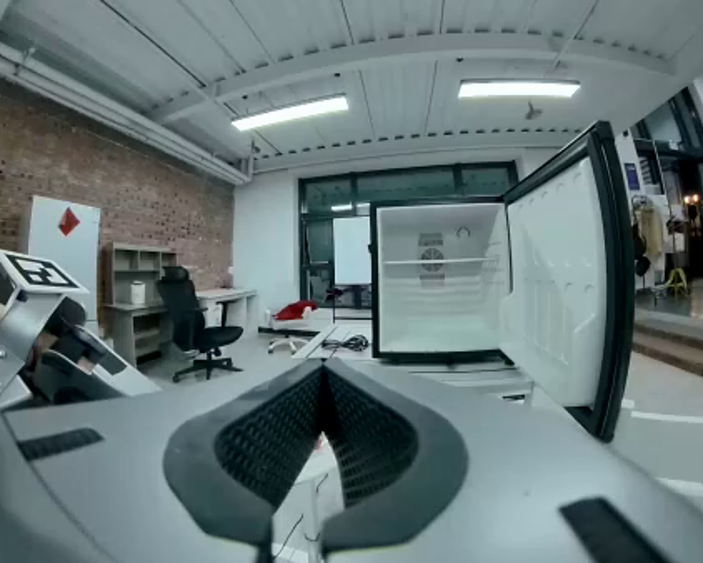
(1) How far does the open fridge at <437, 287> lie from the point of view of this shot? Roughly is fine.
Solution: I'd estimate 3 ft.
(2) I'm trying to figure out if the spot at pixel <465, 55> or the spot at pixel <260, 97> is closer to the camera. Which?
Solution: Looks like the spot at pixel <465, 55>.
(3) the camera and the spot at pixel <352, 115> more than 13 ft apart? (yes/no)
Solution: No.
(4) Looking at this photo, what's the depth of the spot at pixel <365, 102>? Roughly is fine.
Solution: The depth is 8 ft.
(5) Depth to the spot at pixel <520, 219>, please. Roughly is fine.
Solution: About 2 ft.
(6) The spot at pixel <344, 122> nearer to the lens than the spot at pixel <320, 140>? (yes/no)
Solution: Yes.
